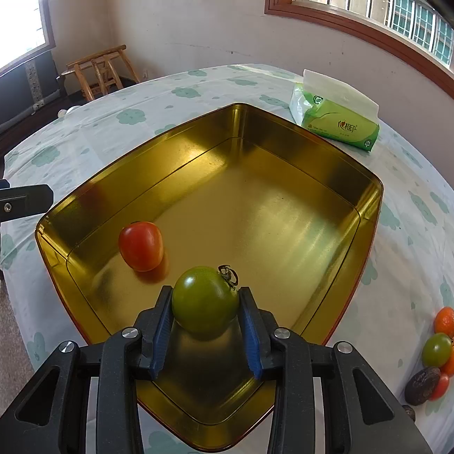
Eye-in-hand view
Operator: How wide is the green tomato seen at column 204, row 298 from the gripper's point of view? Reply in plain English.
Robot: Close to 3.4 cm.
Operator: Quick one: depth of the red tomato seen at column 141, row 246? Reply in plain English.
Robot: Its depth is about 13.6 cm.
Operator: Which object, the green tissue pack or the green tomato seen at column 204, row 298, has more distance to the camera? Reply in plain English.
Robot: The green tissue pack, by depth.
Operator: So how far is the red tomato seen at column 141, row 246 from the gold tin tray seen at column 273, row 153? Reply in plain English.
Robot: They're about 17.9 cm apart.
